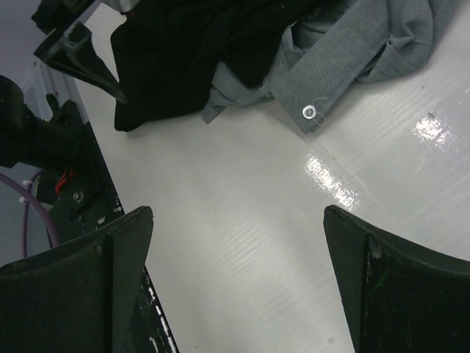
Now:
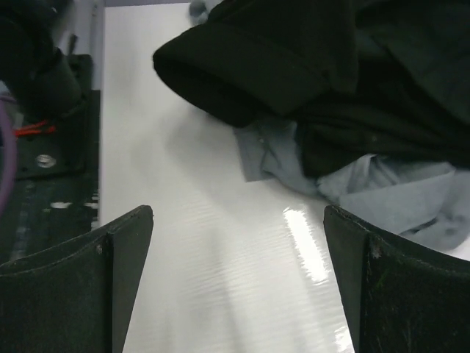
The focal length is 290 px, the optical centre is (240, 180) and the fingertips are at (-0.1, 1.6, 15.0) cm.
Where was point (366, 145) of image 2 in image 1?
[280, 19]
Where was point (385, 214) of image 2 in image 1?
[321, 77]
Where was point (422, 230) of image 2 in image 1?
[375, 66]
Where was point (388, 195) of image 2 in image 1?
[313, 56]
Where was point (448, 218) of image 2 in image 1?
[399, 34]
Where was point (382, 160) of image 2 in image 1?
[310, 19]
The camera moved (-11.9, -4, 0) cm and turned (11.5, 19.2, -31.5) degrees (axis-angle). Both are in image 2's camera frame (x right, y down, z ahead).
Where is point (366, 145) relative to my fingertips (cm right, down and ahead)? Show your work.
In image 1: (280, 19)
Lens distortion: small
Corrected for the turn = (280, 19) rotated by (-11.5, -19.2, 31.5) degrees = (243, 104)
Shift in x = 243 - 366 = -123 px
Pixels from centre = 243 - 240 = 3 px
Depth = (focal length × move right - pixels from centre × move ahead) / shift = (290 × (-11.9) - 3 × 0) / (-123) = (-3451 - 0) / (-123) = -3451 / (-123) = 28.1 cm
Right of the camera ≈ 12.4 cm
Down from the camera ≈ -3.4 cm
Offset = (right, down, depth) - fingertips = (12.4, -3.4, 28.1) - (-0.1, 1.6, 15.0) = (12.5, -5.0, 13.1) cm
Would the fingertips close on that exact spot? no
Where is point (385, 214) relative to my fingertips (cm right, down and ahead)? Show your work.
In image 1: (321, 77)
Lens distortion: small
Corrected for the turn = (321, 77) rotated by (-11.5, -19.2, 31.5) degrees = (248, 167)
Shift in x = 248 - 385 = -137 px
Pixels from centre = 248 - 240 = 8 px
Depth = (focal length × move right - pixels from centre × move ahead) / shift = (290 × (-11.9) - 8 × 0) / (-137) = (-3451 - 0) / (-137) = -3451 / (-137) = 25.2 cm
Right of the camera ≈ 12.8 cm
Down from the camera ≈ 3.0 cm
Offset = (right, down, depth) - fingertips = (12.8, 3.0, 25.2) - (-0.1, 1.6, 15.0) = (12.9, 1.4, 10.2) cm
Would the fingertips close on that exact spot? no
